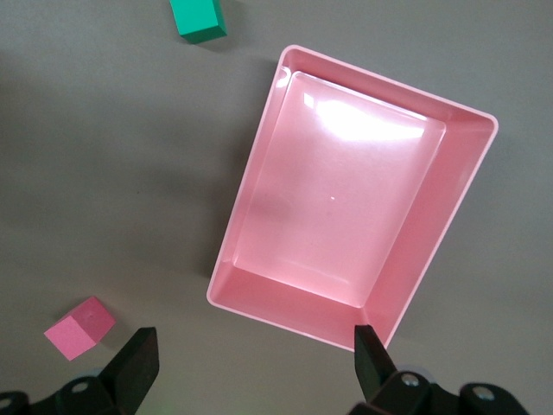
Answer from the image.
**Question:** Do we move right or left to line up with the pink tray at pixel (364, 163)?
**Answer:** Right.

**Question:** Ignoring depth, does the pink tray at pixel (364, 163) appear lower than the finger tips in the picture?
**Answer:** No.

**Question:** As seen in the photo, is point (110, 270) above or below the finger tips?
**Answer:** Above.

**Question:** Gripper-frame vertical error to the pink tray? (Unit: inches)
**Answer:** 3.4in up.

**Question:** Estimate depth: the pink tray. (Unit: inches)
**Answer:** 18.1in.

